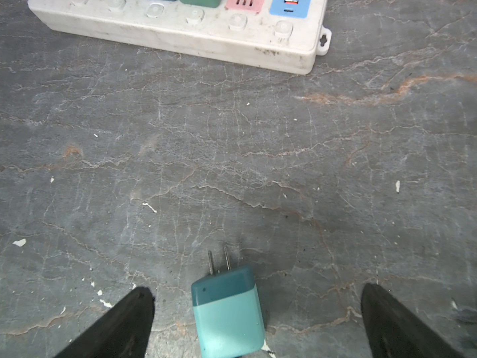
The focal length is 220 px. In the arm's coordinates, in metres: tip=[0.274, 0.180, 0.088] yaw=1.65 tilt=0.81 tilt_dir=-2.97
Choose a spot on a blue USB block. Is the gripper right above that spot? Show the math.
Blue USB block: at (227, 309)
Going straight down, the gripper lands at: (265, 276)
Offset right in the image: about -0.024 m
Offset up in the image: about -0.016 m
Image right, in the arm's axes = (cos(yaw), sin(yaw)) = (cos(1.65), sin(1.65)) = (-0.079, 0.997)
Image up, in the arm's axes = (-sin(yaw), cos(yaw)) = (-0.997, -0.079)
Move = offset right * image right + offset up * image up = -0.024 * (-0.079, 0.997) + (-0.016) * (-0.997, -0.079) = (0.018, -0.023) m
Goal = tip + move = (0.274, 0.180) + (0.018, -0.023) = (0.292, 0.157) m
Distance to move = sqrt(0.018^2 + (-0.023)^2) = 0.029 m
Lined up (within 0.02 m)? 0.029 >= 0.02, so no
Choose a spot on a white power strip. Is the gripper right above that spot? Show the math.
White power strip: at (262, 39)
Going straight down, the gripper lands at: (265, 276)
Offset right in the image: about 0.003 m
Offset up in the image: about 0.178 m
Image right, in the arm's axes = (cos(yaw), sin(yaw)) = (cos(1.65), sin(1.65)) = (-0.079, 0.997)
Image up, in the arm's axes = (-sin(yaw), cos(yaw)) = (-0.997, -0.079)
Move = offset right * image right + offset up * image up = 0.003 * (-0.079, 0.997) + 0.178 * (-0.997, -0.079) = (-0.178, -0.011) m
Goal = tip + move = (0.274, 0.180) + (-0.178, -0.011) = (0.096, 0.169) m
Distance to move = sqrt((-0.178)^2 + (-0.011)^2) = 0.178 m
Lined up (within 0.02 m)? 0.178 >= 0.02, so no
